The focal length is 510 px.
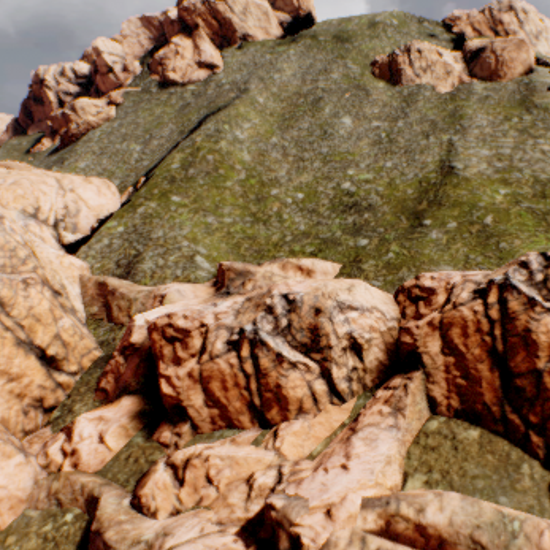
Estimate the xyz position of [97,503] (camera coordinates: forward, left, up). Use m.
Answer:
(30.04, 10.17, -13.39)

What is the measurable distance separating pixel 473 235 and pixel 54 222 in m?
42.7

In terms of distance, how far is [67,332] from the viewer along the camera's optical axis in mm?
42794

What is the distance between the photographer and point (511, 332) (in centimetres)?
2696

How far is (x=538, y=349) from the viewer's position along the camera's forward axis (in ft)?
83.7

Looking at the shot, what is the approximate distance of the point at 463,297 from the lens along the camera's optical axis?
30.4m

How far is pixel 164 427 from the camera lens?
113 feet

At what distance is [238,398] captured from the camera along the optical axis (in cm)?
3256

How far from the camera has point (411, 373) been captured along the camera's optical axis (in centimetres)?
3020

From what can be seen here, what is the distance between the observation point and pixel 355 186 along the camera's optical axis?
60.3 m

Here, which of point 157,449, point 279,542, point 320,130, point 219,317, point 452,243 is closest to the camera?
point 279,542

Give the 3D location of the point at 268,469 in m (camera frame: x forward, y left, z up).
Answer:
(27.83, 0.26, -10.97)

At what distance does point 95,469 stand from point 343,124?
57213 mm

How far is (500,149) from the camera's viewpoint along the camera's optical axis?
57704 millimetres

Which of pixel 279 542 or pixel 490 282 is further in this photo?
pixel 490 282

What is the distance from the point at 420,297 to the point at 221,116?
52155 millimetres

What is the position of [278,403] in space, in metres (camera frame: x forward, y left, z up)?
(31.51, -0.32, -8.13)

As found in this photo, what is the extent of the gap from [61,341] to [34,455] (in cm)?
971

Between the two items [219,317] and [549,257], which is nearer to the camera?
[549,257]

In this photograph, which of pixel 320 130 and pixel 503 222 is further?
pixel 320 130

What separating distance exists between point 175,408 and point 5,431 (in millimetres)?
10814

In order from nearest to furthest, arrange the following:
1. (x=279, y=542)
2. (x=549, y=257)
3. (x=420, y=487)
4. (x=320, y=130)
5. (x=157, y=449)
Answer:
(x=279, y=542) < (x=420, y=487) < (x=549, y=257) < (x=157, y=449) < (x=320, y=130)

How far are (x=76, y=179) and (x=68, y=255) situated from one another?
46.4ft
